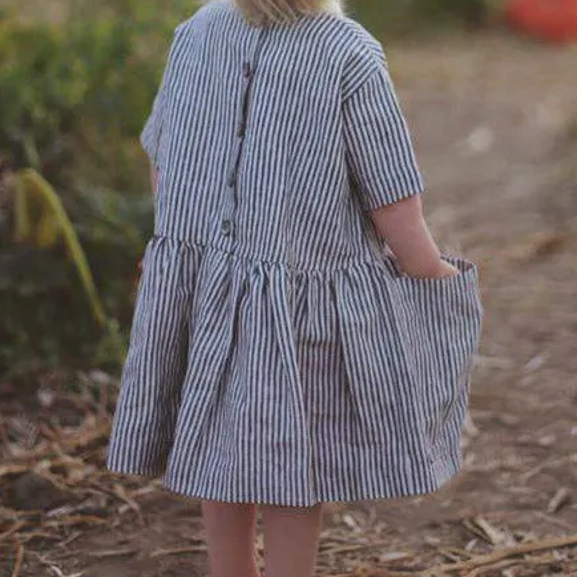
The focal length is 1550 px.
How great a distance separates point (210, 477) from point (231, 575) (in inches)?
10.8

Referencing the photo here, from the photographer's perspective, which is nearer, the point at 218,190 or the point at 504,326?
the point at 218,190

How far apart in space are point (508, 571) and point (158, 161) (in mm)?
1020

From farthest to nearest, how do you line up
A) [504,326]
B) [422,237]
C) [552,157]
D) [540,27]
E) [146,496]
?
[540,27], [552,157], [504,326], [146,496], [422,237]

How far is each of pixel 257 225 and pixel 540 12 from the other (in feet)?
17.8

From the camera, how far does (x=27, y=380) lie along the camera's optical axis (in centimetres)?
353

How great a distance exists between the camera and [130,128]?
4018 millimetres

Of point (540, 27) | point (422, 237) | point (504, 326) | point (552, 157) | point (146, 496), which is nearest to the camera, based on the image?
point (422, 237)

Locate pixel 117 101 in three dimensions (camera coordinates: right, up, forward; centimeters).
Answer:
(-43, 47, 394)

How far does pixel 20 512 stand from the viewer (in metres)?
3.08

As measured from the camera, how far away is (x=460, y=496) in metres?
3.24

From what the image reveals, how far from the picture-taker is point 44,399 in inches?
136

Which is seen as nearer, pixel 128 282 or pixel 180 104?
pixel 180 104

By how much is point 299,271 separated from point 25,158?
60.2 inches

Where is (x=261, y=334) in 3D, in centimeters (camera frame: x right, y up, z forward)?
(-4, -7, 240)

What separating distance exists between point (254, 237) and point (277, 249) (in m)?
0.04

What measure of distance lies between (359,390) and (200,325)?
27cm

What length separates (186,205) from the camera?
249 centimetres

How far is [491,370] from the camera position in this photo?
390 cm

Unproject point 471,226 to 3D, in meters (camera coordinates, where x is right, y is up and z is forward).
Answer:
(0.59, 0.20, 4.97)

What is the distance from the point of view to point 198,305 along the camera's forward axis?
2.47m

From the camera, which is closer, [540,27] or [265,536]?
[265,536]

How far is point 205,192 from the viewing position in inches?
97.5
